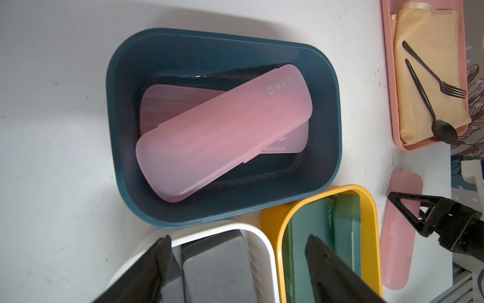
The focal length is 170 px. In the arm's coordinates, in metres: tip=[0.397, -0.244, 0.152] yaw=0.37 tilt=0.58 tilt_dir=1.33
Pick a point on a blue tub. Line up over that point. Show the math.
Blue tub: at (165, 56)
Going straight down, the gripper lands at: (202, 189)
Gap right in the picture ≈ -0.042 m
Gap up in the picture ≈ 0.138 m
Picture right, in the arm's axes = (cos(yaw), sin(yaw)) = (cos(0.37), sin(0.37)) = (0.932, 0.362)
Picture up, in the arm's axes = (-sin(yaw), cos(yaw)) = (-0.362, 0.932)
Move = gap right · picture right + gap up · picture up = -0.042 · (0.932, 0.362) + 0.138 · (-0.362, 0.932) = (-0.089, 0.113) m
Target = tip + move = (0.397, -0.244) + (-0.089, 0.113) = (0.308, -0.131) m
Length of the move = √((-0.089)² + 0.113²) = 0.144 m
Lined up already (within 0.02 m)? 0.144 ≥ 0.02, so no
